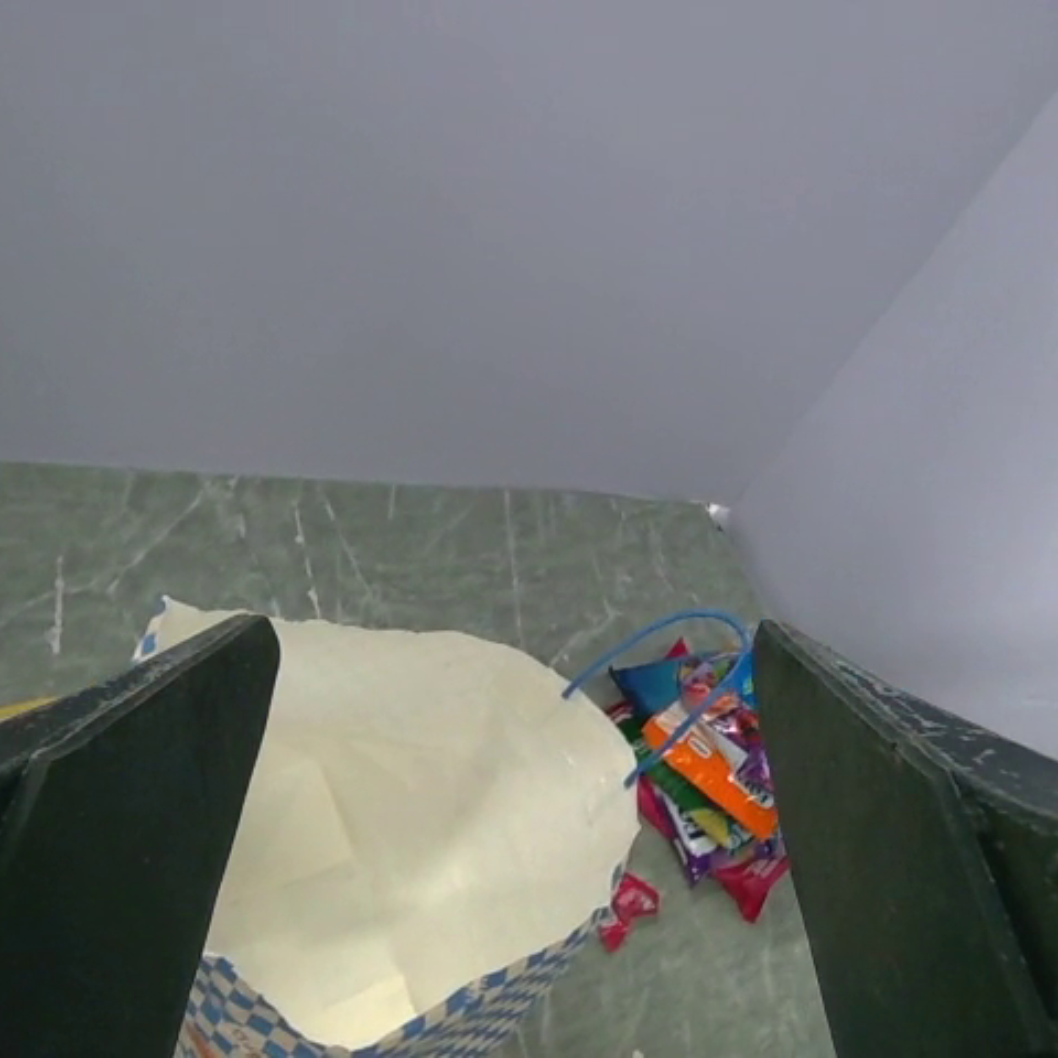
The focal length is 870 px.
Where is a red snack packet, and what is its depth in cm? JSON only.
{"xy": [633, 902], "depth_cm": 74.7}
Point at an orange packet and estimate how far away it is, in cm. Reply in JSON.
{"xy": [693, 759], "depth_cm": 74.6}
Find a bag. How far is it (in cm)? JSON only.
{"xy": [439, 825], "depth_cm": 65.1}
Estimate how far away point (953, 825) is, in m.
0.08
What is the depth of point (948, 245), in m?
0.99
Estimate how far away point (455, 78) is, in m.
0.68
